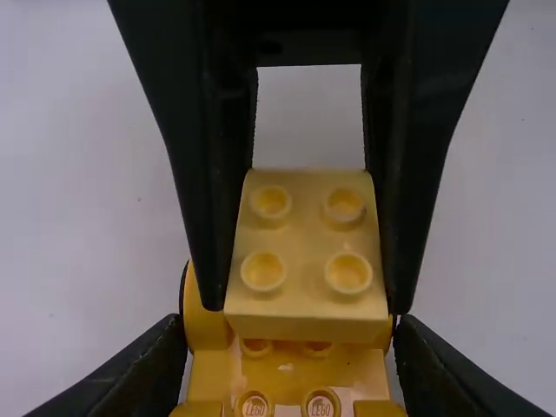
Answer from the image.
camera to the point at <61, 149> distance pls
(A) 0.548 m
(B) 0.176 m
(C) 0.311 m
B
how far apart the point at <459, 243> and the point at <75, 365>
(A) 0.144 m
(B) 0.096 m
A
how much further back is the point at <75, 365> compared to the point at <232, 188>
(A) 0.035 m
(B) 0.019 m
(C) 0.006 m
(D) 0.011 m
A
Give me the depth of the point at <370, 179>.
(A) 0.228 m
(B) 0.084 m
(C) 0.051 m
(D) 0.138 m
B
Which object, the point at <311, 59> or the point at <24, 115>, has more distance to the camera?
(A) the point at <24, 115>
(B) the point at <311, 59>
A
